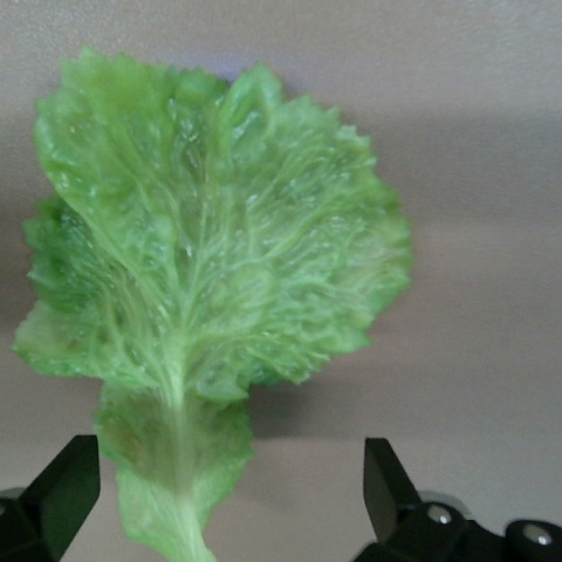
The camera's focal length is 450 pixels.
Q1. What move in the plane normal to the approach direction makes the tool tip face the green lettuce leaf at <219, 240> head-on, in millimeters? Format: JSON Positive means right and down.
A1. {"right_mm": -3, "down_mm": -75}

